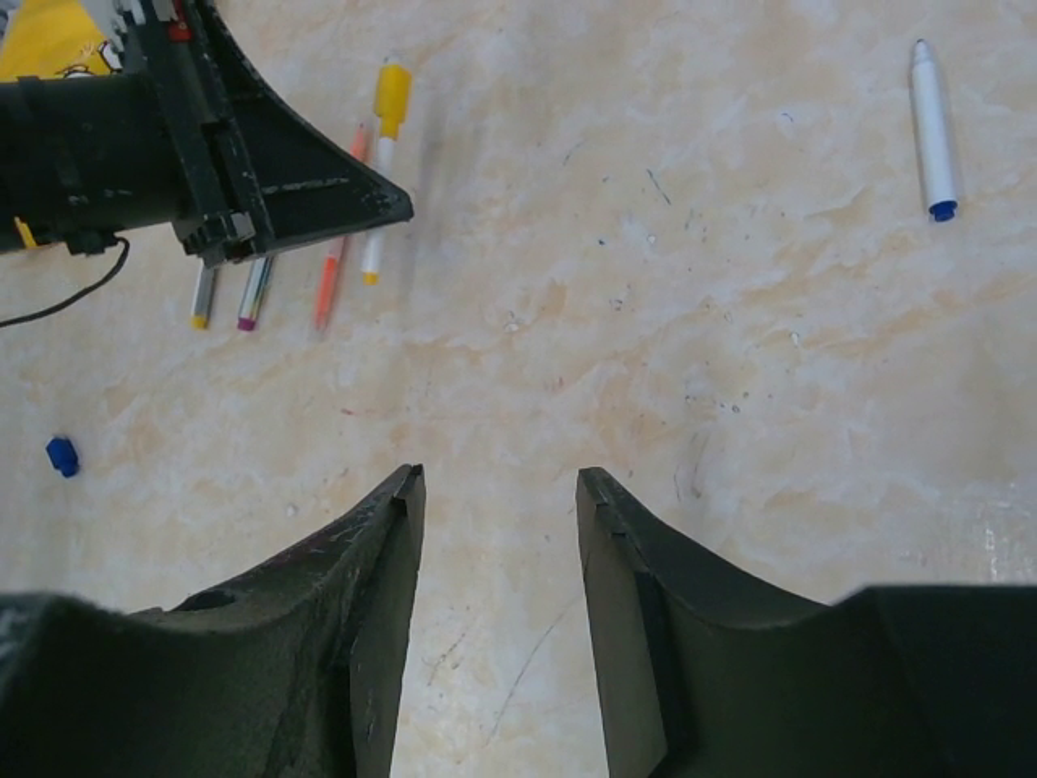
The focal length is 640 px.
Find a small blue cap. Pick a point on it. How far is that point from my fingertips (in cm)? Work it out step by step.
Where the fingertips would meet: at (502, 480), depth ≈ 14.9 cm
Small blue cap: at (60, 456), depth ≈ 46.7 cm
Forward = object depth - fingertip depth = 46.7 - 14.9 = 31.8 cm
Right of the fingertips ≈ -33.7 cm
Down from the fingertips ≈ 2.6 cm
Straight-line distance = √(forward² + right² + down²) = √(31.8² + (-33.7)² + 2.6²) = 46.4 cm
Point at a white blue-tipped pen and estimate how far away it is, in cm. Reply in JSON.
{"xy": [926, 120], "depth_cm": 26.4}
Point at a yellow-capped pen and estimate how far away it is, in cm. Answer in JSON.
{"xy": [386, 146], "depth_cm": 31.6}
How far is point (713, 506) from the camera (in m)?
0.273
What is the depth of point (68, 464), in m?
0.467
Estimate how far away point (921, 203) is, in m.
0.263
